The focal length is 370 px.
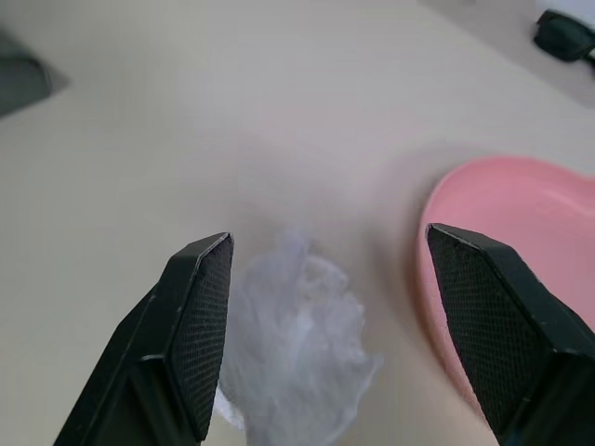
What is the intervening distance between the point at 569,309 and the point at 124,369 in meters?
0.075

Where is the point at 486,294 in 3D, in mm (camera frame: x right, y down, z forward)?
(38, 14, 72)

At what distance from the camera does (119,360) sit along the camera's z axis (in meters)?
0.058

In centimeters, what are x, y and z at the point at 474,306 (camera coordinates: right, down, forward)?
(3.8, 1.8, 7.6)

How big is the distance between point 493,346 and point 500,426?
0.014m

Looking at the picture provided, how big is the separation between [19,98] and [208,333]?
0.683 ft

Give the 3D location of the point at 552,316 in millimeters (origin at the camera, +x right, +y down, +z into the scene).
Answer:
(44, 16, 61)

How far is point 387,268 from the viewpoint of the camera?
0.675 feet

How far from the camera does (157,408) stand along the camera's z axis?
60mm

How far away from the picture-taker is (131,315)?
0.065 meters

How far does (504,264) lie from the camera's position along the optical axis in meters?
0.072

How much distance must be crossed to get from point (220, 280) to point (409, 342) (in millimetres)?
122

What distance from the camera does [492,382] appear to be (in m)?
0.070

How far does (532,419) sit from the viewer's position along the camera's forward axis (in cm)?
6.2

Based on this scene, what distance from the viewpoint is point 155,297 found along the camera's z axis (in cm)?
6.7

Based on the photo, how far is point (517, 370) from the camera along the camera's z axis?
6.3 cm
